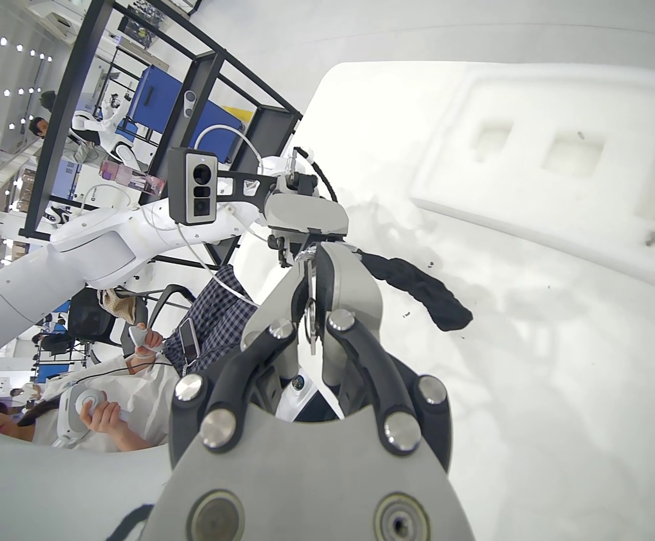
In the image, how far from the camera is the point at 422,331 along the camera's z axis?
0.348 meters

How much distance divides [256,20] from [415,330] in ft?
11.783

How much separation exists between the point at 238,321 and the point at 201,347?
0.212 metres

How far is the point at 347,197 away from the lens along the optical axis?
480 millimetres

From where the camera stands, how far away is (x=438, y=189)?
32.9 cm

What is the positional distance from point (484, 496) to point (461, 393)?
120mm

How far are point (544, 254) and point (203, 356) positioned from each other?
87.5 centimetres

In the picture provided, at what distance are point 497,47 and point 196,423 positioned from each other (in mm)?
1456

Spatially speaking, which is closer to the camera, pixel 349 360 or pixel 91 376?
pixel 349 360

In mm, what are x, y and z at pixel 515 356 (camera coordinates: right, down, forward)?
(234, 114, 273)

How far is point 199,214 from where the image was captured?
0.231m

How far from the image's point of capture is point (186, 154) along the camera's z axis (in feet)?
0.671

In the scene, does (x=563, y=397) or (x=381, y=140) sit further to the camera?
(x=381, y=140)

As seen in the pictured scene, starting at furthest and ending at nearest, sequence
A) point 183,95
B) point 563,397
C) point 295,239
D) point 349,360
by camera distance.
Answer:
point 183,95 > point 563,397 > point 295,239 > point 349,360

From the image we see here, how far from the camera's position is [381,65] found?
0.478m

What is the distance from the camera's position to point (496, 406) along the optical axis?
0.275 m

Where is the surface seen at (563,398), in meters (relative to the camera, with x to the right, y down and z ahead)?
(0.266, 0.149, 0.236)

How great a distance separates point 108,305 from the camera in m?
1.677

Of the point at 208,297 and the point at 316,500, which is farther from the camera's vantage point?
the point at 208,297

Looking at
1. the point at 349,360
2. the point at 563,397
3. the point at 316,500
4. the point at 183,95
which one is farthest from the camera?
the point at 183,95

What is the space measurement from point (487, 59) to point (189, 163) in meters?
1.308

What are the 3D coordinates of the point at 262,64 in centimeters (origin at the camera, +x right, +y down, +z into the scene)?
(-51.5, -180.7, 217.1)

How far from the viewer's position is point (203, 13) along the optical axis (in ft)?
13.771
